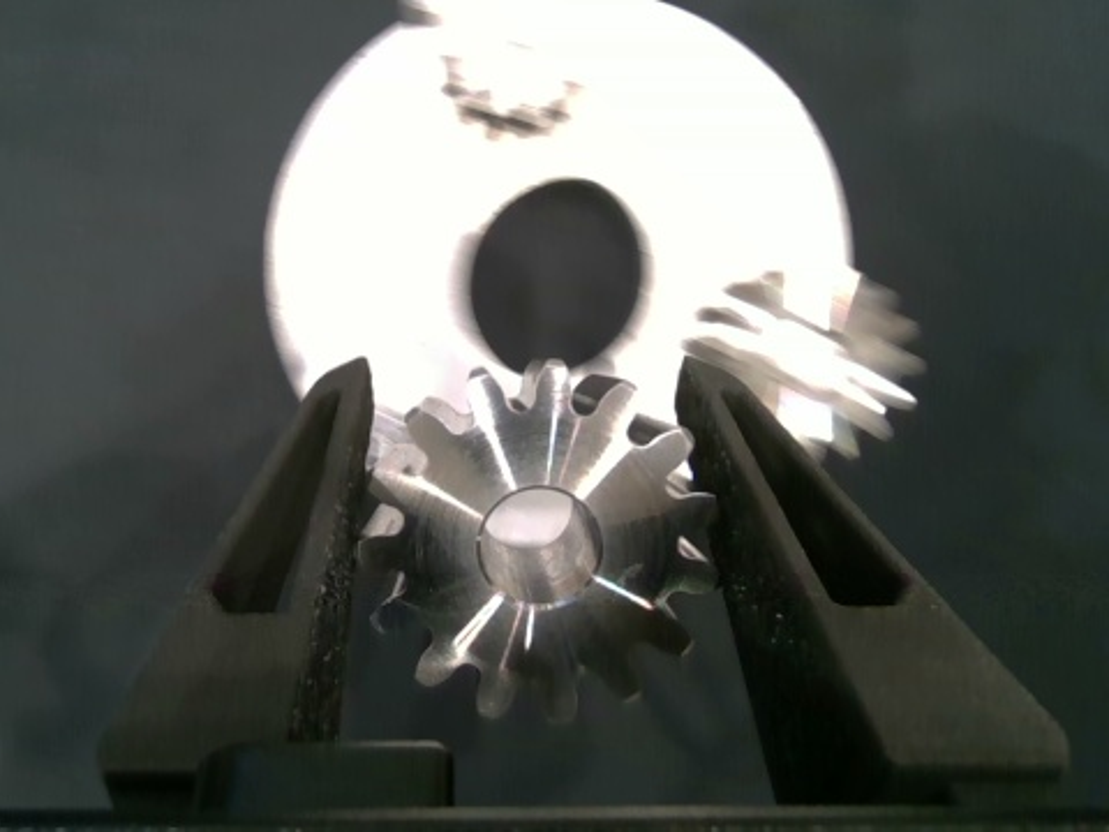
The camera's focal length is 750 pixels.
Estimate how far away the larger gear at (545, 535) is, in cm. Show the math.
True size ≈ 4.3 cm
Opposite edges: (391, 595), (687, 481)
Size in pixels = √((687 − 391)² + (595 − 481)²) = 317 px
Depth = focal length × true size ÷ size in pixels = 750 × 4.3 ÷ 317 = 10.2 cm
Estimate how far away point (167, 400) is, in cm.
19.6
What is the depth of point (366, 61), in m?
0.18
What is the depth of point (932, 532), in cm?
20.1
